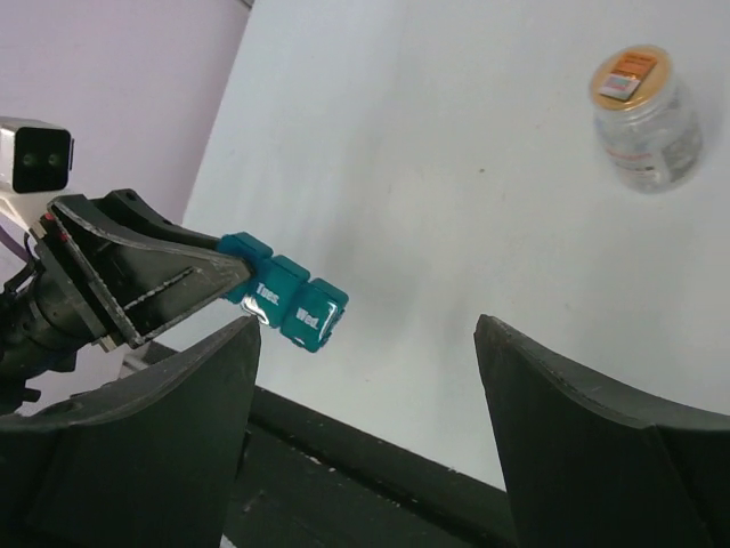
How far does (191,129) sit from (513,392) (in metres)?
0.862

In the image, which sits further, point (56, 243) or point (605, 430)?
point (56, 243)

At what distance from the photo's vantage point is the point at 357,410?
1.333ft

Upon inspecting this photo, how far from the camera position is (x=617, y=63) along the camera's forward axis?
0.787 ft

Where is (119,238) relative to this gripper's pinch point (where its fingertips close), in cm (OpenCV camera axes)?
(-14.3, -4.0, 10.5)

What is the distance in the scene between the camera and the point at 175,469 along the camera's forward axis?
0.284 feet

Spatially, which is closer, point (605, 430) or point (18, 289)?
point (605, 430)

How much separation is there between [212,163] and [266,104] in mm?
147

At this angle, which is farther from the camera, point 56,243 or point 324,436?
point 324,436

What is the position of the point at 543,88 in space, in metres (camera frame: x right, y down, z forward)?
(0.144, -0.157, 0.367)

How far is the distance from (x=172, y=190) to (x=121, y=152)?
4.00 inches

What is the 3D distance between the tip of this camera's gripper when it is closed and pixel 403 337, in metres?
0.250

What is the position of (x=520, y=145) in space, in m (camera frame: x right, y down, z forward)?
(0.124, -0.109, 0.367)

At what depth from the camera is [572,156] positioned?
334 millimetres

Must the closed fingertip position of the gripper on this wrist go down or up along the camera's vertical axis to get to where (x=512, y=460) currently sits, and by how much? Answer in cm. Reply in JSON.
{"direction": "down", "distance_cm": 3.0}

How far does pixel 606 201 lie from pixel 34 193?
1.227 ft

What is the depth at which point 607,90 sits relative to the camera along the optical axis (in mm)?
239

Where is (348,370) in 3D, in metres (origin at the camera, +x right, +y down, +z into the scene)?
(-0.021, 0.089, 0.427)

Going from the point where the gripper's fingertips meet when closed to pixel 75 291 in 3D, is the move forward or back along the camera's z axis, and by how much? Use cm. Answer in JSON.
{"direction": "forward", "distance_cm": 10.8}

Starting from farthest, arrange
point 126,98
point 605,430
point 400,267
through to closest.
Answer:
1. point 126,98
2. point 400,267
3. point 605,430

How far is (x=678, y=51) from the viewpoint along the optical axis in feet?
0.993

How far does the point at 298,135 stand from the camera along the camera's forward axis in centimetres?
59.7

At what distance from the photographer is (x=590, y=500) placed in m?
0.073

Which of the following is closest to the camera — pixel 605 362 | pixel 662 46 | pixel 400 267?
pixel 605 362

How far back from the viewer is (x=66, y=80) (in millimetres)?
685

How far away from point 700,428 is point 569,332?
0.265 metres

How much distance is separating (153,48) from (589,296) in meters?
0.818
